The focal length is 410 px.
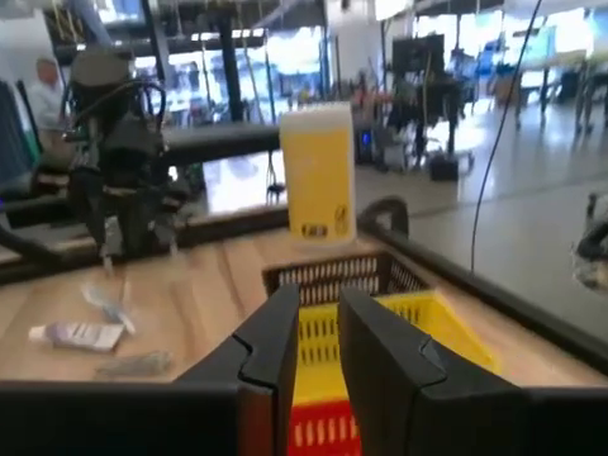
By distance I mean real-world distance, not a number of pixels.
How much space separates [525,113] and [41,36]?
16.691 feet

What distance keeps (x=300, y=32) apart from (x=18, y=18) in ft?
8.86

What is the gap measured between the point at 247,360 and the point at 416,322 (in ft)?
1.10

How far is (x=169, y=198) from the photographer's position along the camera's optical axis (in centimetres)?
55.5

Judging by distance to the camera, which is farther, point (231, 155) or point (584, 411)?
point (231, 155)

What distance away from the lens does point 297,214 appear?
2.050ft

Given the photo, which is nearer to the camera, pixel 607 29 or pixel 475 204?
pixel 475 204

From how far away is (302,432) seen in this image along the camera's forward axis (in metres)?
0.25

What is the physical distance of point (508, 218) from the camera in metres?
3.11

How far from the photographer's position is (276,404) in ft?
0.20

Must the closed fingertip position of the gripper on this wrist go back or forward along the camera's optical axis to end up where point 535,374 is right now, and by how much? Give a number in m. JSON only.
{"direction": "forward", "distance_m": 0.236}

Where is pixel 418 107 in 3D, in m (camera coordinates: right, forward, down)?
(1.160, 4.227, -1.231)

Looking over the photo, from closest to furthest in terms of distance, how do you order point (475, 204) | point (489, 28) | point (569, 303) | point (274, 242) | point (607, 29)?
point (274, 242) → point (569, 303) → point (475, 204) → point (607, 29) → point (489, 28)

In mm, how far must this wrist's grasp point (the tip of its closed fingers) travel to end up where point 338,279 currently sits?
378

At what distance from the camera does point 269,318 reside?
0.08 meters

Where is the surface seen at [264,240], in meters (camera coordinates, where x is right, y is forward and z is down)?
(-0.070, 0.707, 0.021)

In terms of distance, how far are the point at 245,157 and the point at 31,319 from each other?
0.66 m

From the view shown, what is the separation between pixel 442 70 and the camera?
4.00m

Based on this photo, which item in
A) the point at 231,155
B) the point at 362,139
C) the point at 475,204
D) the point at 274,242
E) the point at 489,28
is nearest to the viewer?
the point at 274,242

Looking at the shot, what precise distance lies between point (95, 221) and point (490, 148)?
16.649 feet

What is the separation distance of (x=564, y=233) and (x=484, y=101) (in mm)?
2162

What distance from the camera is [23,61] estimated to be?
3.88m

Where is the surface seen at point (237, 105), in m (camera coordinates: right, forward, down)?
(-0.244, 1.489, -0.446)

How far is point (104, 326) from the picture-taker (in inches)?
17.76

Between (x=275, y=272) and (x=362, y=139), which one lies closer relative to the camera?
(x=275, y=272)

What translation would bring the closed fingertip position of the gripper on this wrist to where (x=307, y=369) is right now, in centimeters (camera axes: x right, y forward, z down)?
(-0.3, 25.5, 10.6)

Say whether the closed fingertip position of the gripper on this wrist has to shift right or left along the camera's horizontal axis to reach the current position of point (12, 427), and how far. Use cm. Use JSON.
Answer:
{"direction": "left", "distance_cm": 3.0}
